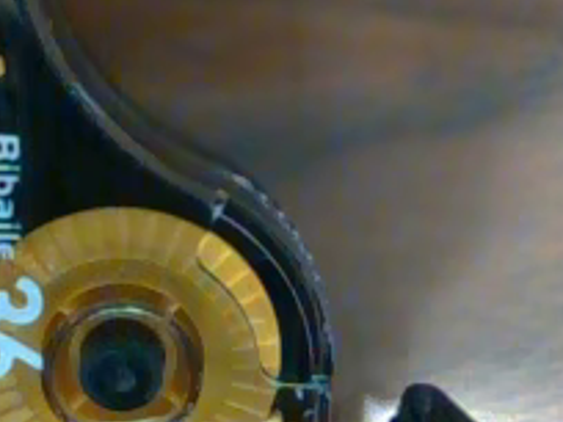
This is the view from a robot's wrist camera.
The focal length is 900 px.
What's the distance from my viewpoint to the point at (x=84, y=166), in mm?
The camera is 75 millimetres from the point at (x=84, y=166).
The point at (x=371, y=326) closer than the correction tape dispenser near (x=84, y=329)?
no
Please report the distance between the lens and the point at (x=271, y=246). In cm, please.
Its depth is about 8.1 centimetres.
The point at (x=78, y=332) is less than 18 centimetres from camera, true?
yes
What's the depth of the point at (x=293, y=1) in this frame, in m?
Roughly 0.087 metres from the viewpoint.
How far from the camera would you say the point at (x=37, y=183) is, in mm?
About 74 millimetres.
